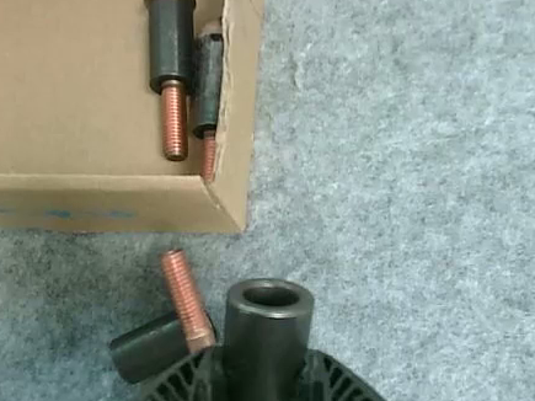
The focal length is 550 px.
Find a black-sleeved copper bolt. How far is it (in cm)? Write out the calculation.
Position in the image: (171, 1)
Edges: (150, 67), (193, 67)
Span in pixels = 193 − 150 = 43 px
Actual span ≈ 1.6 cm
Distance from the camera = focal length × actual span ÷ span in pixels = 550 × 1.6 ÷ 43 = 20.5 cm
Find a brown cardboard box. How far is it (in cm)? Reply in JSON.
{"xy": [23, 108], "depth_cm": 23.8}
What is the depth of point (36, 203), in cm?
18.7
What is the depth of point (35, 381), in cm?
21.2
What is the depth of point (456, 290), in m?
0.20
